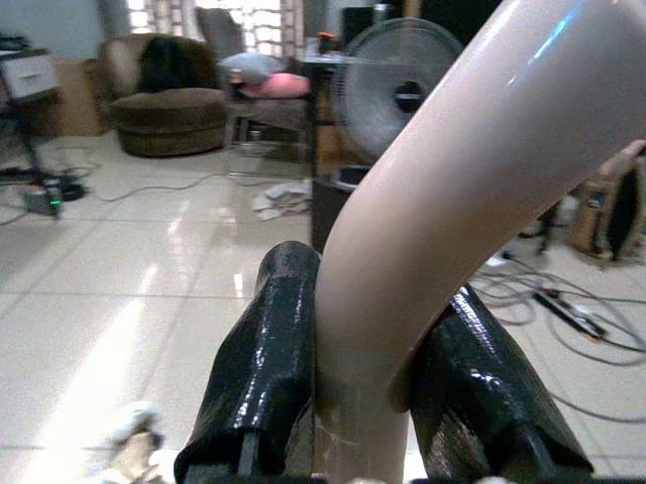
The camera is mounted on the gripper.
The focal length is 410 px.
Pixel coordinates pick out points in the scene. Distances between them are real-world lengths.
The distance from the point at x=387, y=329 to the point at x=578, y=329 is 134 cm.
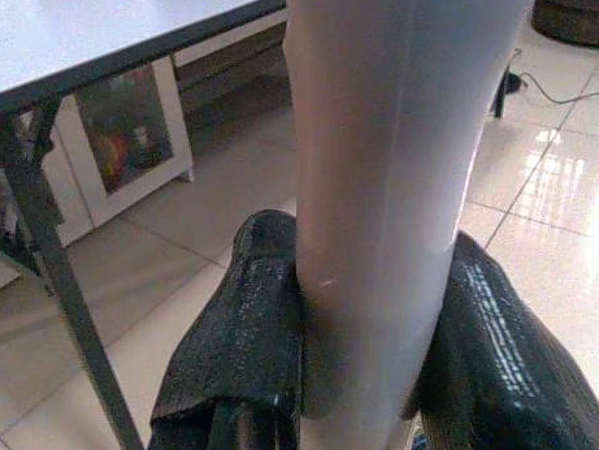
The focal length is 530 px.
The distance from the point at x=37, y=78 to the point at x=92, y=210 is 87 cm.
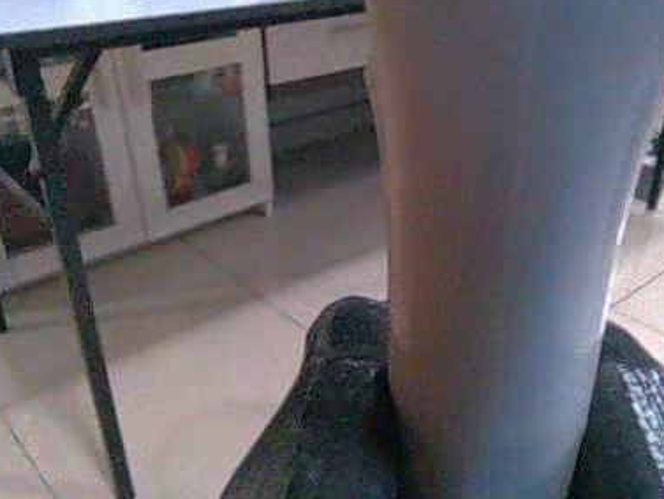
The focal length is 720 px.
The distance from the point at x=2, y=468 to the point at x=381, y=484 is 120 cm.
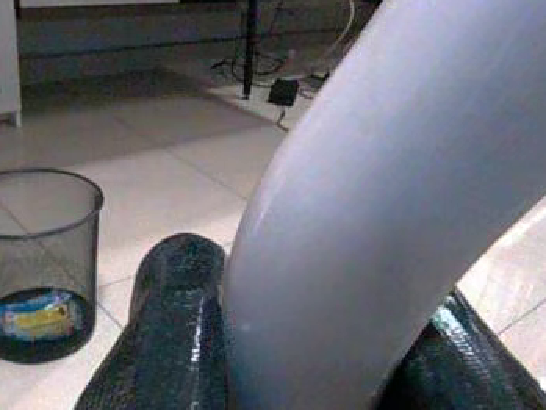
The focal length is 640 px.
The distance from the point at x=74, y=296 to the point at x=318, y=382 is 94 cm.
